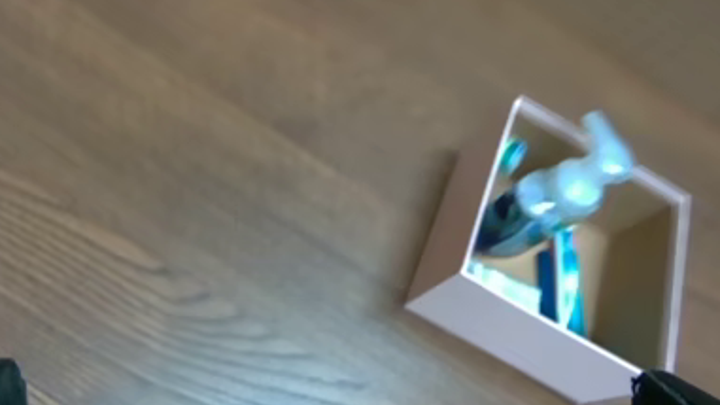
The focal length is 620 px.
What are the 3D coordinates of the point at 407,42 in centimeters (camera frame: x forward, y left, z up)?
(66.8, -5.1, 17.5)

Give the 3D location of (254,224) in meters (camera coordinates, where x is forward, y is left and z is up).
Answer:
(0.519, 0.090, -0.018)

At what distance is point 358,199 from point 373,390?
0.167 metres

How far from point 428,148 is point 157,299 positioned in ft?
0.983

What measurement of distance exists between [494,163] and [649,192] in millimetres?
170

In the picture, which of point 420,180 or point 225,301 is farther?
point 420,180

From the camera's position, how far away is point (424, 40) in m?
0.679

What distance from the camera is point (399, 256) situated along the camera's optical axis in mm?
558

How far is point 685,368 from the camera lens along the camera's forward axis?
0.626 m

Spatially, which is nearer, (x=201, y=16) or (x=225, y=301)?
(x=225, y=301)

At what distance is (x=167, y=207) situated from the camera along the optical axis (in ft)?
1.629

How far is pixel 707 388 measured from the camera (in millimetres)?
627

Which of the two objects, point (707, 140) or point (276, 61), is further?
point (707, 140)

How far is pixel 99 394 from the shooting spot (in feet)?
1.397

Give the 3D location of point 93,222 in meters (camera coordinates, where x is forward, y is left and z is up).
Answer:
(0.470, 0.208, -0.015)

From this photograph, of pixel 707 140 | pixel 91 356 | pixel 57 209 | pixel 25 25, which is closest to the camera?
pixel 91 356

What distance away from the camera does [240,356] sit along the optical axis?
18.58 inches

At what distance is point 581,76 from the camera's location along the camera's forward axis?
75.2cm

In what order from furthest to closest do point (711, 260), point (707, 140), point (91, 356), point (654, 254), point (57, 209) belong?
point (707, 140)
point (711, 260)
point (654, 254)
point (57, 209)
point (91, 356)

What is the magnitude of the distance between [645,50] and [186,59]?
556 millimetres

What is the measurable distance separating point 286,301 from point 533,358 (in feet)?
0.690

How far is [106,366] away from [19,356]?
0.058 meters

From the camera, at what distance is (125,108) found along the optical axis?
517 millimetres
